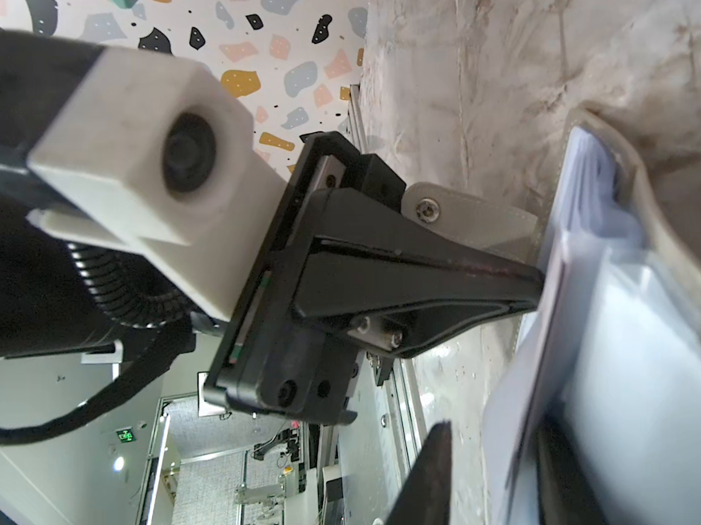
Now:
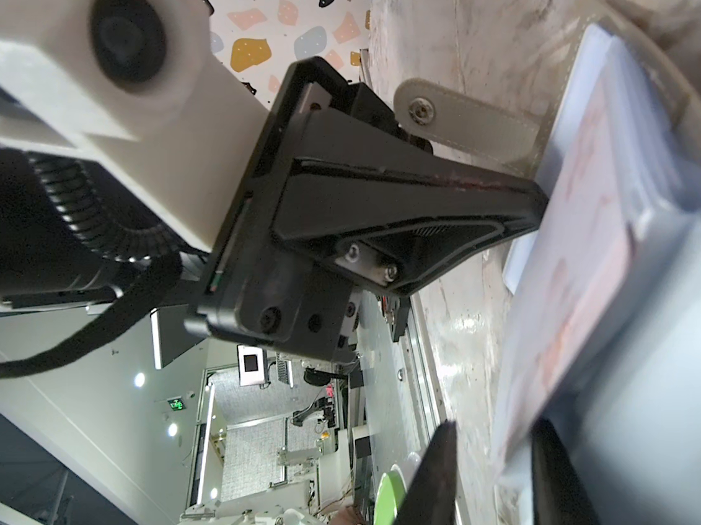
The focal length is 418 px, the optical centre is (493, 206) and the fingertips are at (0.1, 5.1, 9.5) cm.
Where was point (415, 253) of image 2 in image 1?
[420, 320]
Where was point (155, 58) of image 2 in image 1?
[206, 166]
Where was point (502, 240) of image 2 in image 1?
[505, 316]
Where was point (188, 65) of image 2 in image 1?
[233, 170]
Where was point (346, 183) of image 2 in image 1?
[364, 263]
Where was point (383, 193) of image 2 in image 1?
[399, 275]
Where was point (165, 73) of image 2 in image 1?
[213, 179]
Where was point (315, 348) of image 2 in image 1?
[322, 413]
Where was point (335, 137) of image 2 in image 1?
[354, 219]
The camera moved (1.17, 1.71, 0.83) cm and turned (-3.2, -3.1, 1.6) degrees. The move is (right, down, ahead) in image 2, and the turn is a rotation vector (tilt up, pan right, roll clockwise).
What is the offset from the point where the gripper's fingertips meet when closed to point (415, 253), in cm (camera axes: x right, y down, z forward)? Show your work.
In image 1: (420, 320)
Lens distortion: small, but non-square pixels can throw off triangulation
Estimated depth: about 15.8 cm
Right of the camera: about -2.9 cm
Down from the camera: about 1.6 cm
Offset = (right, down, depth) - fingertips = (-2.9, 1.6, 15.8) - (0.1, 5.1, 9.5) = (-3.0, -3.5, 6.3) cm
Between the fingers? no
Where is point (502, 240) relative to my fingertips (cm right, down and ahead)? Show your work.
In image 1: (505, 316)
Lens distortion: small, but non-square pixels can throw off triangulation
Estimated depth: about 13.8 cm
Right of the camera = (x - centre x) * depth / focal length = (502 - 493) * 13.8 / 418 = 0.3 cm
Down from the camera = (y - centre y) * depth / focal length = (240 - 206) * 13.8 / 418 = 1.1 cm
Offset = (right, down, depth) - fingertips = (0.3, 1.1, 13.8) - (0.1, 5.1, 9.5) = (0.2, -4.0, 4.3) cm
Between the fingers? no
